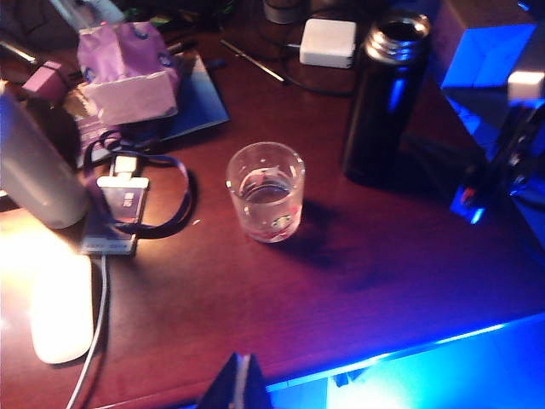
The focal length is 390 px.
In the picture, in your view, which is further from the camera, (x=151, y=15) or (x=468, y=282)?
(x=151, y=15)

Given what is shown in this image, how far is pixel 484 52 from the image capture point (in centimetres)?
62.5

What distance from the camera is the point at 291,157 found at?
401mm

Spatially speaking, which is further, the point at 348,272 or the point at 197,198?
the point at 197,198

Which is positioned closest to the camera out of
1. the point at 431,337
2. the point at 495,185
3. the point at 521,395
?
the point at 495,185

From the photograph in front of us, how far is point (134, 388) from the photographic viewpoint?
0.371 m

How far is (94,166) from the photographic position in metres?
0.505

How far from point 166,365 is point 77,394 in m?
0.083

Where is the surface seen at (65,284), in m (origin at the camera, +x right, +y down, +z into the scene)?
(-0.228, 0.084, 0.413)

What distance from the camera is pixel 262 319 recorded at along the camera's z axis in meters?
0.402

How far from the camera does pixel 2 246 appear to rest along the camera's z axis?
0.449 m

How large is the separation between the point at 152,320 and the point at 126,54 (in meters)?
0.318

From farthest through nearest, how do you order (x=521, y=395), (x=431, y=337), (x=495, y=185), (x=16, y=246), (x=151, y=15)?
(x=521, y=395)
(x=151, y=15)
(x=16, y=246)
(x=431, y=337)
(x=495, y=185)

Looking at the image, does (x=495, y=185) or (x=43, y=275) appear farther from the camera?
(x=43, y=275)

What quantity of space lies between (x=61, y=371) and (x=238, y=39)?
1.690ft

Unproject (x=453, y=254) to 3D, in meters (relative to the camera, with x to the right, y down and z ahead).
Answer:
(0.194, 0.055, 0.434)

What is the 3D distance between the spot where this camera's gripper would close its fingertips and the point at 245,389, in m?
0.011

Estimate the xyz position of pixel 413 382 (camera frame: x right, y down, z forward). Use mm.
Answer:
(369, 487, 1073)

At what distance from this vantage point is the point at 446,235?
44.5 cm

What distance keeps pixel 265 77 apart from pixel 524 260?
414 millimetres

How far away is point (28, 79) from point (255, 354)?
20.99 inches

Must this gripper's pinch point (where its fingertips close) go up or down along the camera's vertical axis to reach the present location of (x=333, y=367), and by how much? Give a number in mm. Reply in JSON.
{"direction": "down", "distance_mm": 121}

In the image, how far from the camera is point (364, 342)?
389mm

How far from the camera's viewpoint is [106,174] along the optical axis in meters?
0.501

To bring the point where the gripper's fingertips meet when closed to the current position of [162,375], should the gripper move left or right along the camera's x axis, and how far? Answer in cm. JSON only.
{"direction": "left", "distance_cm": 10.5}

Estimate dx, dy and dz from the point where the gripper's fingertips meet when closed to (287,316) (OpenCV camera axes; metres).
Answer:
(0.017, 0.078, 0.308)

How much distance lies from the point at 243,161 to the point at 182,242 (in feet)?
0.405
